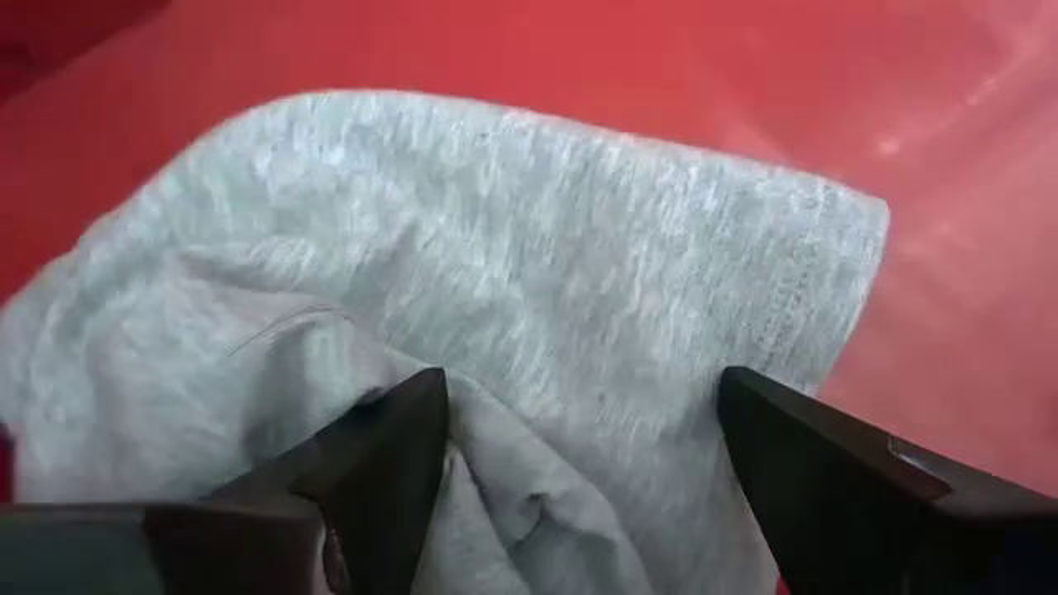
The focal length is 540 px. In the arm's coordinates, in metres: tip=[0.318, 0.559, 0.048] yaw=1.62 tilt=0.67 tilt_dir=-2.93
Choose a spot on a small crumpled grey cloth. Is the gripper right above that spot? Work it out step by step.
Small crumpled grey cloth: pixel (495, 298)
Spot straight below the gripper: (583, 397)
Error right in the picture ≈ -0.019 m
Error up in the picture ≈ 0.022 m
Picture right, in the arm's axes = (cos(yaw), sin(yaw)) = (cos(1.62), sin(1.62)) = (-0.049, 0.999)
Picture up, in the arm's axes = (-sin(yaw), cos(yaw)) = (-0.999, -0.049)
Move = error right × picture right + error up × picture up = -0.019 × (-0.049, 0.999) + 0.022 × (-0.999, -0.049) = (-0.021, -0.020) m
Goal = tip + move = (0.318, 0.559) + (-0.021, -0.020) = (0.297, 0.539) m
Distance to move = √((-0.021)² + (-0.020)²) = 0.029 m
Lined up (within 0.02 m)? 0.029 ≥ 0.02, so no
